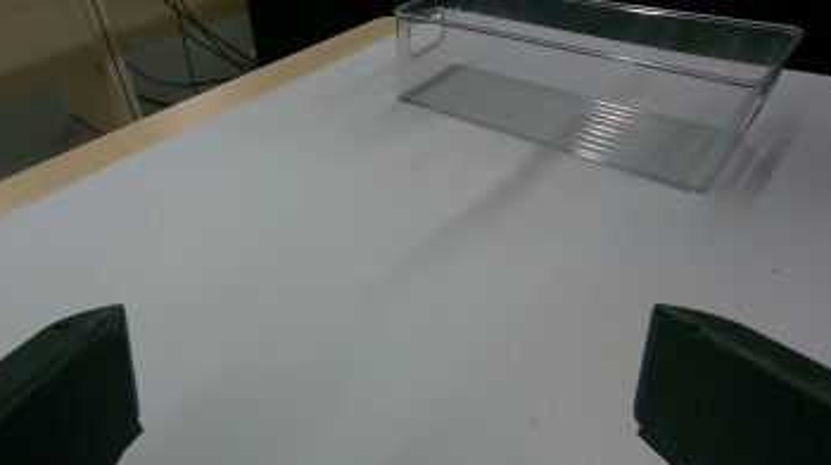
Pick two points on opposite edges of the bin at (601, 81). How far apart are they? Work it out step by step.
Real span ≈ 25.5 cm
Edge pixels: (397, 61), (757, 110)
Span in the image = √((757 - 397)² + (110 - 61)²) = 363 px
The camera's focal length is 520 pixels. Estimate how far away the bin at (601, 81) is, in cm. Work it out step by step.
Depth = focal length · real span / span in the image = 520 · 25.5 / 363 = 36.5 cm
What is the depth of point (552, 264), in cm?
29.8
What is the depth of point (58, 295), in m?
0.30
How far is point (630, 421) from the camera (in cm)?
22.4
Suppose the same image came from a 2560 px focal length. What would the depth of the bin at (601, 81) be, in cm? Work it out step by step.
Depth = focal length · real span / span in the image = 2560 · 25.5 / 363 = 179.8 cm
